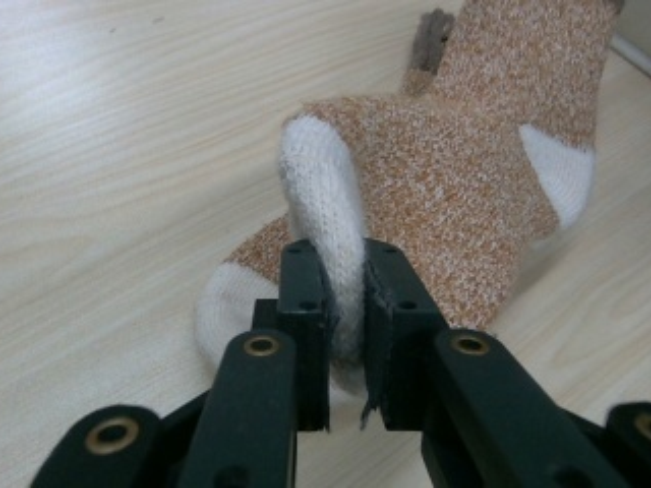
Let me know the depth of point x=389, y=259. Reply in plain English.
About 96 millimetres from the camera.
Kindly provide the distance between point x=361, y=92 and point x=35, y=328. Reply in plain English.
About 238 millimetres.
How far off is point x=570, y=360 from point x=389, y=259? Reply in plain English.
It's about 169 millimetres.
Checking: how far is point x=188, y=108 from my camera right now? Reply in plain English.
I'd say 264 millimetres.
